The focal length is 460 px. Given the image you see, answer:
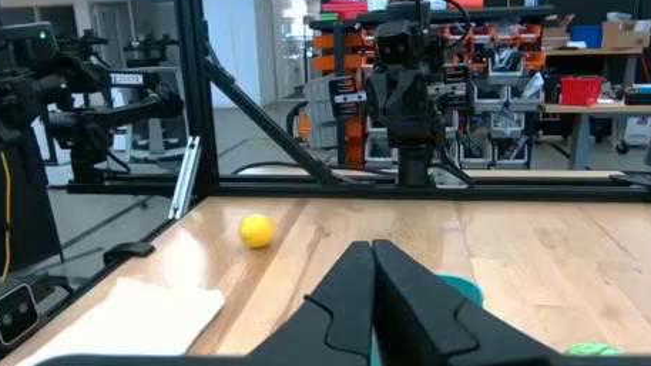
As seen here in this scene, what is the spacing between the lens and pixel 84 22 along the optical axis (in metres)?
4.81

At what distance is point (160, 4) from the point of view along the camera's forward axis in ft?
15.65

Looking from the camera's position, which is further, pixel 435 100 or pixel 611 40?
pixel 611 40

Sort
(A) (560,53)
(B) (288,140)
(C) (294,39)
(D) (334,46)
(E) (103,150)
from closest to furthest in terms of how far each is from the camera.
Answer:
(B) (288,140) < (E) (103,150) < (D) (334,46) < (A) (560,53) < (C) (294,39)

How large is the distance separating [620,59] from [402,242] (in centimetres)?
373.8

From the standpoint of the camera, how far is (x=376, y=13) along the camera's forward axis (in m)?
2.29

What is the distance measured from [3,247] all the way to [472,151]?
94.20 inches

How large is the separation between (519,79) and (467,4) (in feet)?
1.41

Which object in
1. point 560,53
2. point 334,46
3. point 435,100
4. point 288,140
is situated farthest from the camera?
point 560,53

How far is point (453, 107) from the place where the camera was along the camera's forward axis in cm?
60.6

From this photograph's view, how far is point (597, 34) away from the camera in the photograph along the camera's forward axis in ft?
11.38

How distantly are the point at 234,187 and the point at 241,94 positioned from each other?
0.539ft

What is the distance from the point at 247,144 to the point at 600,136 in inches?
112.72

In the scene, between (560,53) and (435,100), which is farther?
(560,53)

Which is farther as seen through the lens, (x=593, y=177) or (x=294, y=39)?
(x=294, y=39)

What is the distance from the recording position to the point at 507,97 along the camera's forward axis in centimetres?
216.4

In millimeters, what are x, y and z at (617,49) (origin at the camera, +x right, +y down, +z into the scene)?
(2168, -995, 3411)

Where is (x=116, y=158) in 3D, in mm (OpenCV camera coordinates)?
(-406, -47, 891)

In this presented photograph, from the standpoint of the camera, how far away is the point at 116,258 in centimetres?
59.1

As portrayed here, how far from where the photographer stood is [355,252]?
3.76 inches

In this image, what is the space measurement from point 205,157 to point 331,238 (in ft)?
0.98

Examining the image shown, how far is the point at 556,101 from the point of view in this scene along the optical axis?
222.9 cm

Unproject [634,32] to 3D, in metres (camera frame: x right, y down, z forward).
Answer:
(2.279, -1.114, 3.383)
